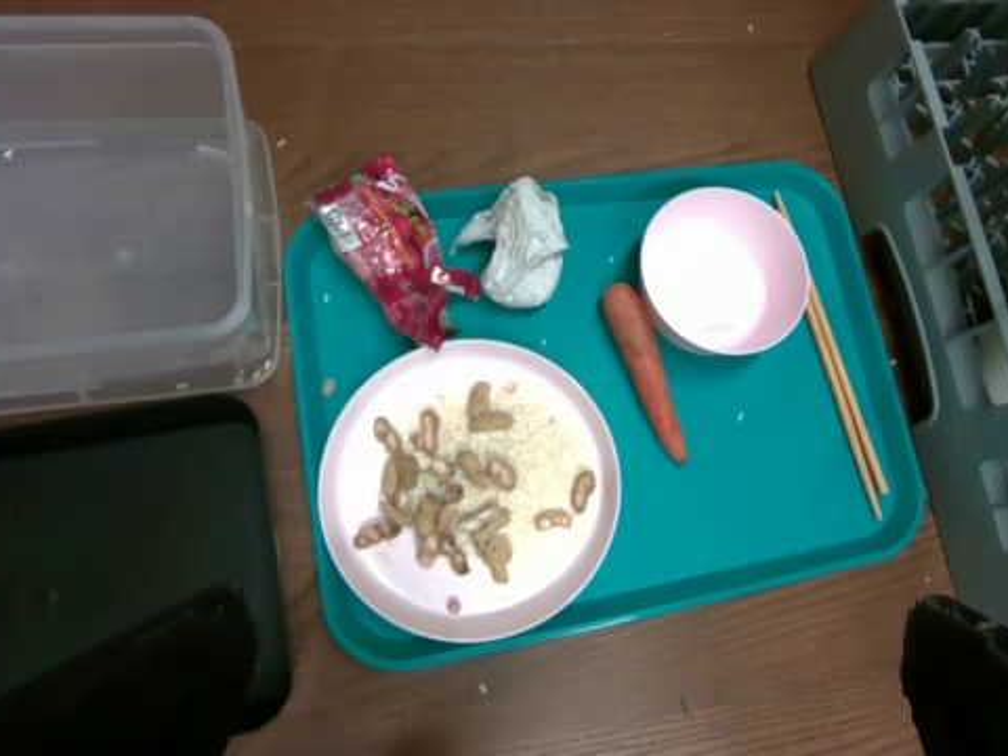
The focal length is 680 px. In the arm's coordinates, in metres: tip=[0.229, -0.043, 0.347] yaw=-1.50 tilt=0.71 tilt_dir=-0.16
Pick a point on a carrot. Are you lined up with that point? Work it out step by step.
Carrot: at (624, 305)
Spot straight below the gripper: (474, 560)
Gap right in the picture ≈ 0.092 m
Gap up in the picture ≈ 0.168 m
Picture right, in the arm's axes = (cos(yaw), sin(yaw)) = (cos(-1.50), sin(-1.50)) = (0.071, -0.997)
Picture up, in the arm's axes = (-sin(yaw), cos(yaw)) = (0.997, 0.071)
Move = gap right × picture right + gap up × picture up = 0.092 × (0.071, -0.997) + 0.168 × (0.997, 0.071) = (0.174, -0.080) m
Target = tip + move = (0.229, -0.043) + (0.174, -0.080) = (0.403, -0.123) m
Distance to move = √(0.174² + (-0.080)²) = 0.192 m
Lined up (within 0.02 m)? 0.192 ≥ 0.02, so no
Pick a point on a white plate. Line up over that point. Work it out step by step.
White plate: at (404, 591)
Spot straight below the gripper: (474, 560)
Gap right in the picture ≈ -0.041 m
Gap up in the picture ≈ -0.018 m
Picture right, in the arm's axes = (cos(yaw), sin(yaw)) = (cos(-1.50), sin(-1.50)) = (0.071, -0.997)
Picture up, in the arm's axes = (-sin(yaw), cos(yaw)) = (0.997, 0.071)
Move = gap right × picture right + gap up × picture up = -0.041 × (0.071, -0.997) + (-0.018) × (0.997, 0.071) = (-0.021, 0.040) m
Target = tip + move = (0.229, -0.043) + (-0.021, 0.040) = (0.208, -0.003) m
Distance to move = √((-0.021)² + 0.040²) = 0.045 m
Already lined up (within 0.02 m)? 0.045 ≥ 0.02, so no
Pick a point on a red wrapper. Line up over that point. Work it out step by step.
Red wrapper: at (366, 208)
Spot straight below the gripper: (474, 560)
Gap right in the picture ≈ -0.080 m
Gap up in the picture ≈ 0.219 m
Picture right, in the arm's axes = (cos(yaw), sin(yaw)) = (cos(-1.50), sin(-1.50)) = (0.071, -0.997)
Picture up, in the arm's axes = (-sin(yaw), cos(yaw)) = (0.997, 0.071)
Move = gap right × picture right + gap up × picture up = -0.080 × (0.071, -0.997) + 0.219 × (0.997, 0.071) = (0.213, 0.095) m
Target = tip + move = (0.229, -0.043) + (0.213, 0.095) = (0.442, 0.052) m
Distance to move = √(0.213² + 0.095²) = 0.233 m
Already lined up (within 0.02 m)? 0.233 ≥ 0.02, so no
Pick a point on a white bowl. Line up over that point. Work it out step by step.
White bowl: at (727, 282)
Spot straight below the gripper: (474, 560)
Gap right in the picture ≈ 0.172 m
Gap up in the picture ≈ 0.196 m
Picture right, in the arm's axes = (cos(yaw), sin(yaw)) = (cos(-1.50), sin(-1.50)) = (0.071, -0.997)
Picture up, in the arm's axes = (-sin(yaw), cos(yaw)) = (0.997, 0.071)
Move = gap right × picture right + gap up × picture up = 0.172 × (0.071, -0.997) + 0.196 × (0.997, 0.071) = (0.208, -0.158) m
Target = tip + move = (0.229, -0.043) + (0.208, -0.158) = (0.437, -0.201) m
Distance to move = √(0.208² + (-0.158)²) = 0.261 m
Already lined up (within 0.02 m)? 0.261 ≥ 0.02, so no
